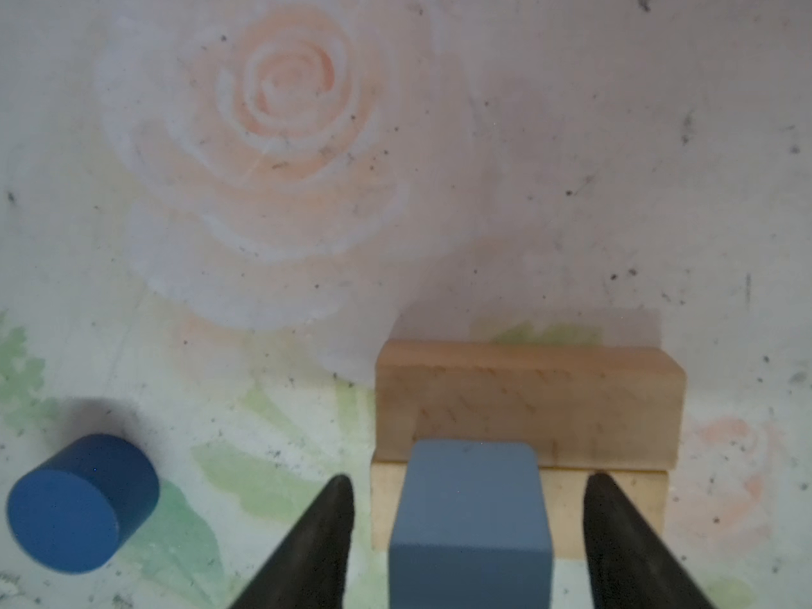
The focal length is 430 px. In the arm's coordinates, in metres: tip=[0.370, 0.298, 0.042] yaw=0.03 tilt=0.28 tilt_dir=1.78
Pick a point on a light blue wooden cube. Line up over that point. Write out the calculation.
Light blue wooden cube: at (469, 517)
Where the gripper would land: (464, 501)
Offset right in the image ≈ 0.002 m
Offset up in the image ≈ 0.006 m, after correcting for the viewing angle (in raw pixels, the point is below the landing spot)
Image right, in the arm's axes = (cos(yaw), sin(yaw)) = (cos(0.03), sin(0.03)) = (1.000, 0.030)
Image up, in the arm's axes = (-sin(yaw), cos(yaw)) = (-0.030, 1.000)
Move = offset right × image right + offset up × image up = 0.002 × (1.000, 0.030) + 0.006 × (-0.030, 1.000) = (0.002, 0.006) m
Goal = tip + move = (0.370, 0.298) + (0.002, 0.006) = (0.372, 0.304) m
Distance to move = √(0.002² + 0.006²) = 0.006 m
Lined up to begin with (within 0.02 m)? 0.006 < 0.02, so yes
